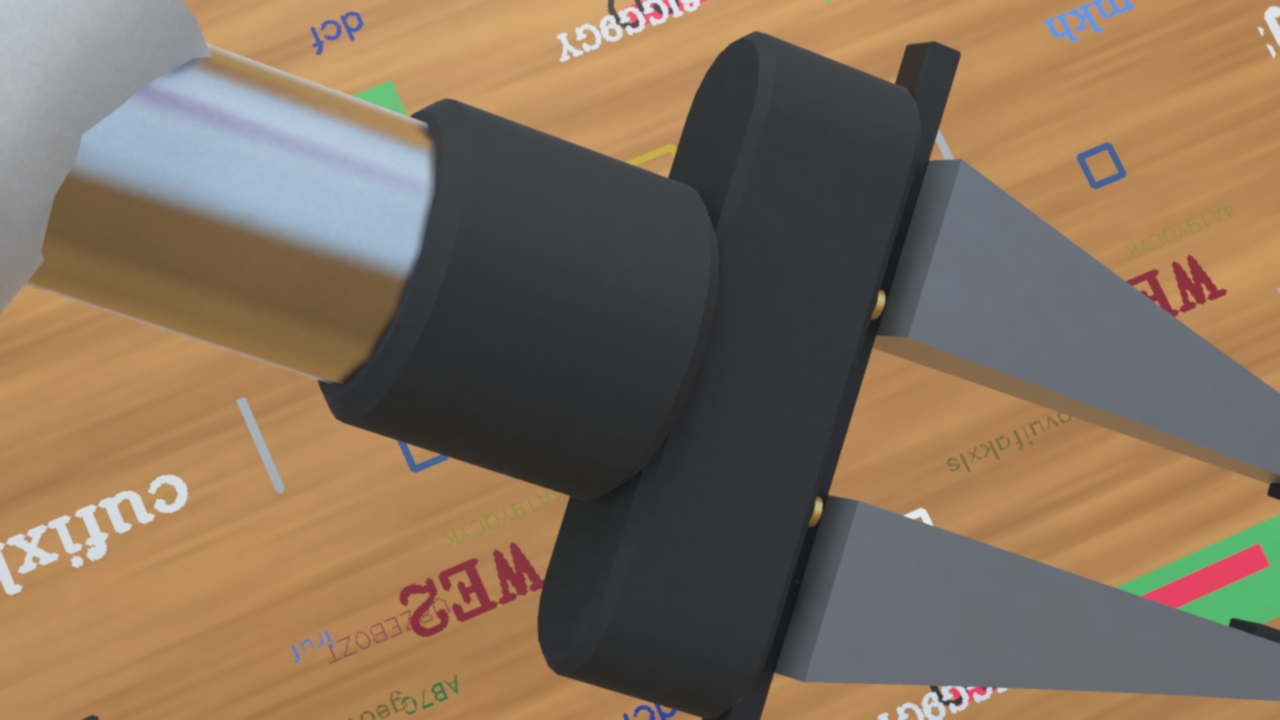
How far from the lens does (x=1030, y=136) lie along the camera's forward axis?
86.4cm

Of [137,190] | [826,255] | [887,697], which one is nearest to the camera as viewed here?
[137,190]

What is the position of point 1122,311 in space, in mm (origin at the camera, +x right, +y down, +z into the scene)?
(78, -8, 524)

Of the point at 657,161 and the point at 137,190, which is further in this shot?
the point at 657,161

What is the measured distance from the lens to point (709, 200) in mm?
502

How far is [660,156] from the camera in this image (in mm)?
850

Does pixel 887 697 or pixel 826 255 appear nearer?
pixel 826 255

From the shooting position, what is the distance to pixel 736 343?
49.6cm

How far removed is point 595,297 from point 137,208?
2.68 inches

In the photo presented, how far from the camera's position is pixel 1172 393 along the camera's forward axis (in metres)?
0.529

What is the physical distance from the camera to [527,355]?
1.554 feet

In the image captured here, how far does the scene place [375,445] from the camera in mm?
820

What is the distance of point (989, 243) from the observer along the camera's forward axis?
512 mm

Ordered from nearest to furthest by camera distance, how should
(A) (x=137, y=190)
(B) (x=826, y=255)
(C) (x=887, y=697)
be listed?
(A) (x=137, y=190) < (B) (x=826, y=255) < (C) (x=887, y=697)

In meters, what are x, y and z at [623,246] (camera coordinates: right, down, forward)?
(-0.002, -0.017, 0.479)

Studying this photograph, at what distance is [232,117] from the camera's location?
0.462m

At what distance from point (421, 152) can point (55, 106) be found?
5.7 cm

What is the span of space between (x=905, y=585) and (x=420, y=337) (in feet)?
0.303

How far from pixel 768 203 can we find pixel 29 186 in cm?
11.5

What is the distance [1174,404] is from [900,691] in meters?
0.300

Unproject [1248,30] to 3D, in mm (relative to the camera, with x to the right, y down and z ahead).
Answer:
(165, -89, 879)

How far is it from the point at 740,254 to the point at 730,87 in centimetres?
3.0
